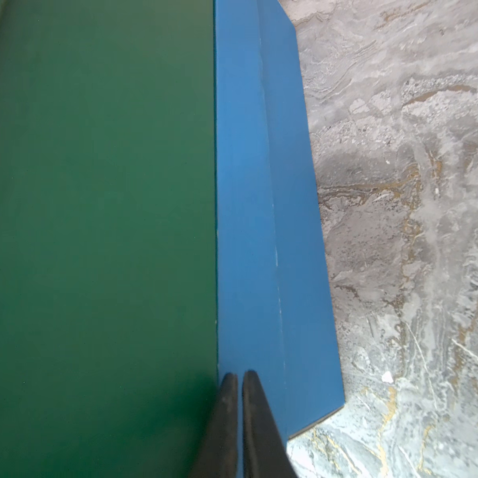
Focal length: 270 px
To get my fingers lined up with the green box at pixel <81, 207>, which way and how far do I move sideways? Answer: left: 0.043 m
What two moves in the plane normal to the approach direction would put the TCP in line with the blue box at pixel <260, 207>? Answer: right: 0.008 m / up: 0.037 m
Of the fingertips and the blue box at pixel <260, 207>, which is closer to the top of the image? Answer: the blue box at pixel <260, 207>
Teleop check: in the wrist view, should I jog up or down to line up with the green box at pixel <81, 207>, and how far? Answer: up: 0.063 m
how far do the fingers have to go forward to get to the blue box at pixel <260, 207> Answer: 0.072 m
